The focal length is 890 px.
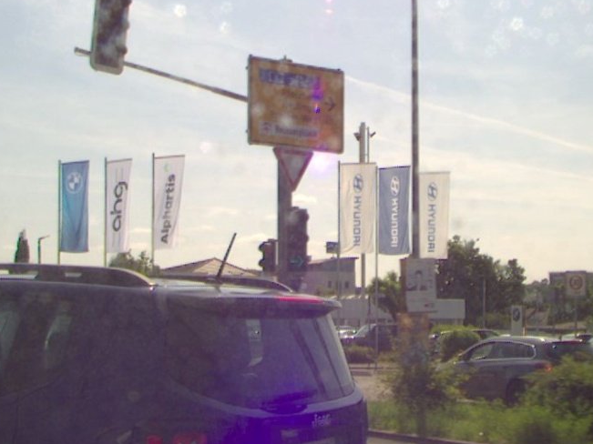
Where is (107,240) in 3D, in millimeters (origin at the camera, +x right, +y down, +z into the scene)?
(-7678, 733, 36373)

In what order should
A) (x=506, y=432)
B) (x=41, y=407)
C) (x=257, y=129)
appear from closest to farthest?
(x=41, y=407) < (x=506, y=432) < (x=257, y=129)

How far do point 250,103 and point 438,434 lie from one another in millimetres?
6721

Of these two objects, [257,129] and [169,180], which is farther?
[169,180]

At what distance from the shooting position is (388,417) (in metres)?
3.40

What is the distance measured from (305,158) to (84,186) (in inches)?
868

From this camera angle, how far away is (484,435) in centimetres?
1125

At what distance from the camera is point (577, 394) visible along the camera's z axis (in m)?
11.2

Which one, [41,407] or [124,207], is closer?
[41,407]

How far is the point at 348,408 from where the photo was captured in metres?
3.19

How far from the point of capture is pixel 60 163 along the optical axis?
3717cm

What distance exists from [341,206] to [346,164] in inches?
68.0

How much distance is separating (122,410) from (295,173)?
13.3 m

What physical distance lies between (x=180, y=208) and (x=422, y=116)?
69.6 feet

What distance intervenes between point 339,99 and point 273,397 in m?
14.2

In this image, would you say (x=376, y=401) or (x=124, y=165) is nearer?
(x=376, y=401)

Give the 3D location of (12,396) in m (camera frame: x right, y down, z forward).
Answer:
(-1.14, 0.67, 3.53)

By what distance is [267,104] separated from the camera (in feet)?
52.9

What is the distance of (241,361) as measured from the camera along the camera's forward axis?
306cm

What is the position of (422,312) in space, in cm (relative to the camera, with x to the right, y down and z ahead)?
(207, 144, 1468)

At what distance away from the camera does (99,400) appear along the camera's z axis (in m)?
3.16

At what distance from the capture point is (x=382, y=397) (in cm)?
330

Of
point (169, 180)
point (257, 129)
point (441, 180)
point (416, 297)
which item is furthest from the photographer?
point (441, 180)
